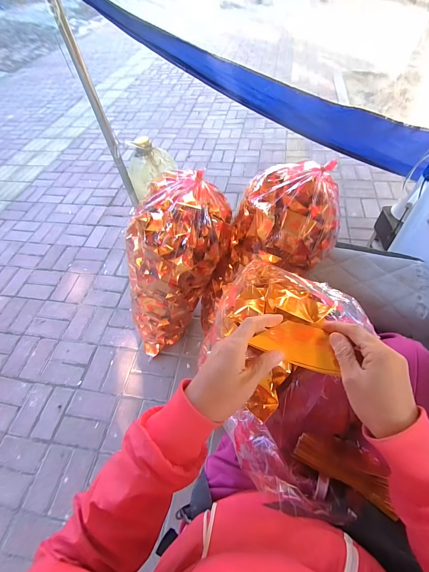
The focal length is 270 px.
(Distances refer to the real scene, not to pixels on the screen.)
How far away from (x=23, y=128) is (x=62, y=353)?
68.81 inches

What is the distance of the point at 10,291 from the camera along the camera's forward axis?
59.28 inches

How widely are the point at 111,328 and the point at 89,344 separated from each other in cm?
11.6

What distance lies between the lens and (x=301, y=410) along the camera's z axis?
0.43 m

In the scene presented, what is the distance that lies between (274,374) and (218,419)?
0.21 m

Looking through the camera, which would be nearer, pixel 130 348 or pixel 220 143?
pixel 130 348

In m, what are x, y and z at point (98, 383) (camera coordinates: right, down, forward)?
(-0.511, 0.429, 1.185)

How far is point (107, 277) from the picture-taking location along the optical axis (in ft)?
4.81

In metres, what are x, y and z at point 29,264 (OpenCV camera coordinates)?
(-1.065, -0.123, 1.560)

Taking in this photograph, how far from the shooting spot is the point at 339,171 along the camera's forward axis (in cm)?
164.4

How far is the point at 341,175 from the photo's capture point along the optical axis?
163.1cm

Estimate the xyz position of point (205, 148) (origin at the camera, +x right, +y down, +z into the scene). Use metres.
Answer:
(-0.066, -0.985, 1.906)

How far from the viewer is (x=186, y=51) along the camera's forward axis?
92.9cm

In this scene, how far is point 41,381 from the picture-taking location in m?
1.23

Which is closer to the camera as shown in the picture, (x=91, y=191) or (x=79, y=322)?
(x=79, y=322)

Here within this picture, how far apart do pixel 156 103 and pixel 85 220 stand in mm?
1232

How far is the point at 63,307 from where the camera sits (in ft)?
4.63

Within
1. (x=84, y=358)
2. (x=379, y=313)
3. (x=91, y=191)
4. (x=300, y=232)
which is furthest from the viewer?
(x=91, y=191)

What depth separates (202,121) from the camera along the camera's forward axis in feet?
6.67

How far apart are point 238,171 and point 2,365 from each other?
5.595ft

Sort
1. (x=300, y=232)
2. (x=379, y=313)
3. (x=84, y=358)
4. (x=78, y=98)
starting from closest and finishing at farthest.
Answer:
(x=300, y=232)
(x=379, y=313)
(x=84, y=358)
(x=78, y=98)

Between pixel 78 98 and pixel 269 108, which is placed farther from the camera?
pixel 78 98

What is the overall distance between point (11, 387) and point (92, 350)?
393 mm
